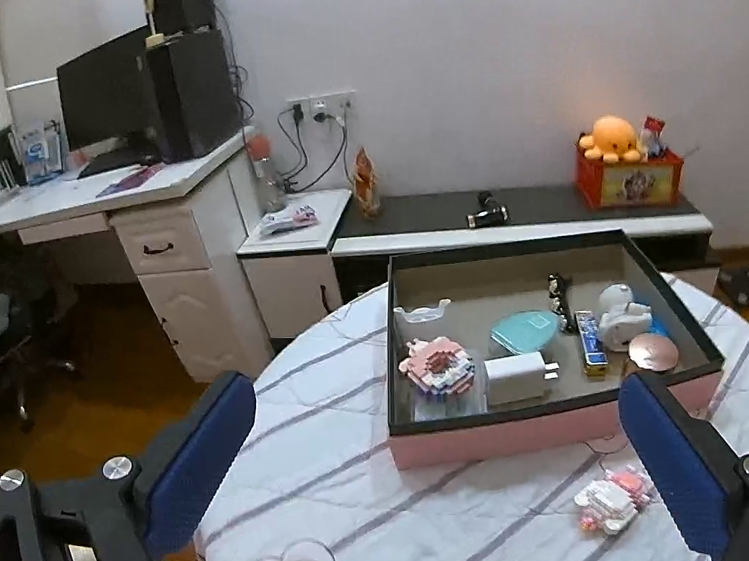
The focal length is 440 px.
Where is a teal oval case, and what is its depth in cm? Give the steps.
Position in the image: (523, 335)
Edges: (490, 334), (560, 330)
Size in pixels = sqrt((560 - 490)^2 + (334 - 330)^2) = 70 px
Physical size ≈ 6.6 cm
Distance from the camera = focal length * physical size / size in pixels = 440 * 6.6 / 70 = 41.5 cm
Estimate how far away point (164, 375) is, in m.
1.393
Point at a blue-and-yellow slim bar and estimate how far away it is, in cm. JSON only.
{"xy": [589, 344], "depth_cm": 39.6}
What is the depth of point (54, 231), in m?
1.033
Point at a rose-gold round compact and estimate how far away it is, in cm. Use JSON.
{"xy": [652, 351], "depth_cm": 32.8}
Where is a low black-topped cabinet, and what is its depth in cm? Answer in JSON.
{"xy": [543, 209], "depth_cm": 137.5}
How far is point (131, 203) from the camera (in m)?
0.998
